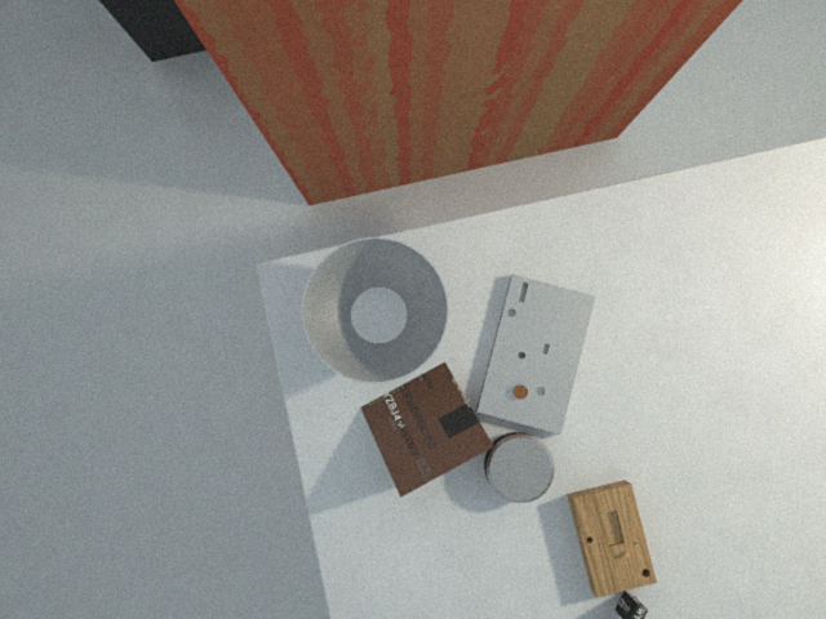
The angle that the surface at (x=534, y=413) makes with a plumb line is 90 degrees.
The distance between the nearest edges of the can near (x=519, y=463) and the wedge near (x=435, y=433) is 0.7 cm.
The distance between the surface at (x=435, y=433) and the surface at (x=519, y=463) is 11.1 cm.
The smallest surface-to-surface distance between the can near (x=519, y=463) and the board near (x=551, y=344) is 1.0 cm.
